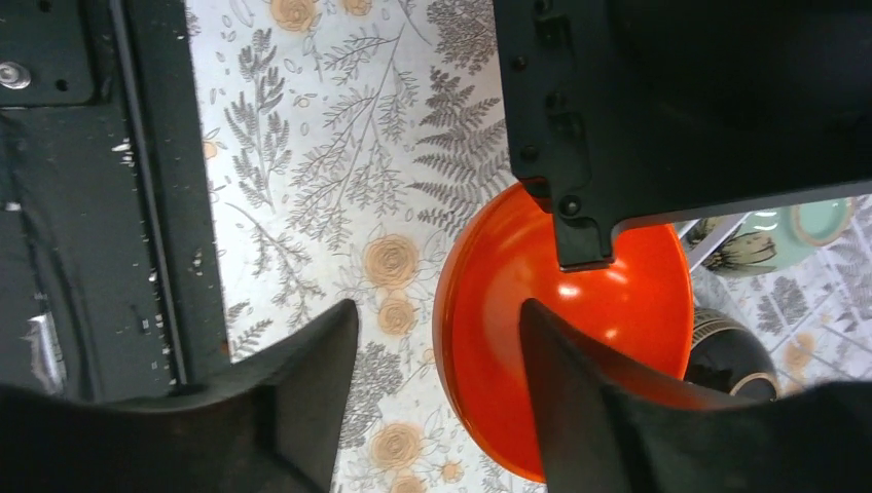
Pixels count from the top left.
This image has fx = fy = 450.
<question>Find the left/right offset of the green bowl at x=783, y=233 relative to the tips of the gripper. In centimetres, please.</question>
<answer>right by 23.9</answer>
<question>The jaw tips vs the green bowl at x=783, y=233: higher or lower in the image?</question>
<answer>lower</answer>
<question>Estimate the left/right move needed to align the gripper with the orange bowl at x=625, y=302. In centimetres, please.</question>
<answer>right by 8.1</answer>
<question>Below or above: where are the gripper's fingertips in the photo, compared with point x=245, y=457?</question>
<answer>above</answer>
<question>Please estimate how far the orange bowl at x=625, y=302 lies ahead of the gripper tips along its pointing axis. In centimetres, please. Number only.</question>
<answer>2.4</answer>
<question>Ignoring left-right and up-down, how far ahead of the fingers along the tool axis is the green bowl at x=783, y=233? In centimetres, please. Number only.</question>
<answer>12.4</answer>
